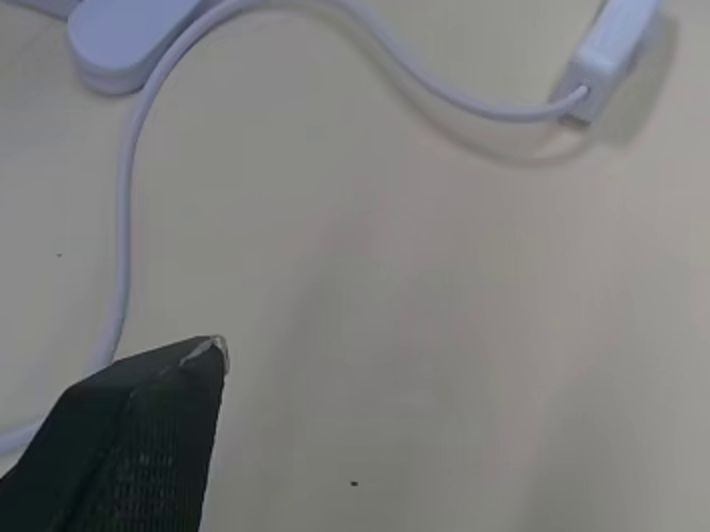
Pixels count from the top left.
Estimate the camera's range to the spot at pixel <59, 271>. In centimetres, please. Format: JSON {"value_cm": 23.8}
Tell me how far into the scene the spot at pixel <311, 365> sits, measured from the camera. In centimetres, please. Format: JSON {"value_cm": 21.6}
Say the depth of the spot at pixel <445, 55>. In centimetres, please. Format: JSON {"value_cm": 26.7}
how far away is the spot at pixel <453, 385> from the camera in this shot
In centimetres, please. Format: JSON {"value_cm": 20.8}
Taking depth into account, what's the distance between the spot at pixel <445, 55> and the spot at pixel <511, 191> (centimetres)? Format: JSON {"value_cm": 5.9}
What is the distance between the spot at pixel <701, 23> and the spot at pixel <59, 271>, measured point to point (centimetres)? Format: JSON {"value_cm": 22.3}
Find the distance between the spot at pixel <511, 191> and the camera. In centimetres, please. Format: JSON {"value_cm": 23.8}
